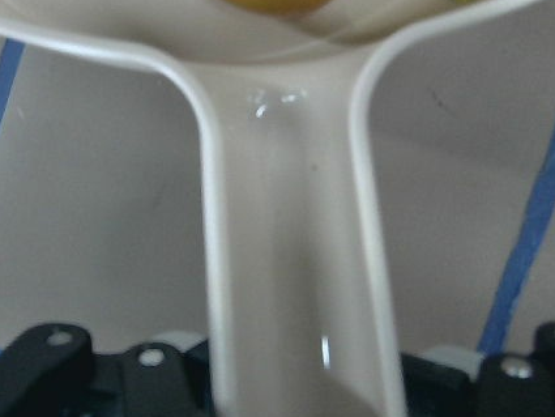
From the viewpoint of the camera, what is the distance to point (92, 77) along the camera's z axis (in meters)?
0.245

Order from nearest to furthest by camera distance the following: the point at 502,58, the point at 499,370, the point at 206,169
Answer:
the point at 499,370 < the point at 206,169 < the point at 502,58

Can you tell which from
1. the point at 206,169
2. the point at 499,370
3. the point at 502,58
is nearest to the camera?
the point at 499,370

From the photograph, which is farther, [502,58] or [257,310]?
[502,58]

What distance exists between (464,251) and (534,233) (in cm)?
2.7

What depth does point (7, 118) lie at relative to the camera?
0.247 meters

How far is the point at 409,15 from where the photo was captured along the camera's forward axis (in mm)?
189

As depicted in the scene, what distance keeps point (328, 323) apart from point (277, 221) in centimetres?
2.4

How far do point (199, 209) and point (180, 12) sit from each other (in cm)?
8.4

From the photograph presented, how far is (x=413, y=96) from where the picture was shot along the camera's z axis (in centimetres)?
24.2

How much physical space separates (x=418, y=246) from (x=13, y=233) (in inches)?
6.49

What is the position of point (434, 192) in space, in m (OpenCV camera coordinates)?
(0.061, -0.006, 0.243)

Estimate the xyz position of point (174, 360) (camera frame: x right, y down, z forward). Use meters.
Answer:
(-0.018, 0.026, 0.106)

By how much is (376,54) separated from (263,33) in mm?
68

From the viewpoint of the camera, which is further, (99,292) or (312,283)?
(99,292)

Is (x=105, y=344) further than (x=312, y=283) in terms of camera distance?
Yes

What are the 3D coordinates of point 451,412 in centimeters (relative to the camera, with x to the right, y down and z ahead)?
(3.0, 3.5, 11.1)

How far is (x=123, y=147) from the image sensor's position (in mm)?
246

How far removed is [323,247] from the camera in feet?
0.423

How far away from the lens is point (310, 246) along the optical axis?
130mm

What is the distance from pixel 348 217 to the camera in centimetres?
12.6

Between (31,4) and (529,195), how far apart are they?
192 millimetres

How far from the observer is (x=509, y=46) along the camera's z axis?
240 millimetres
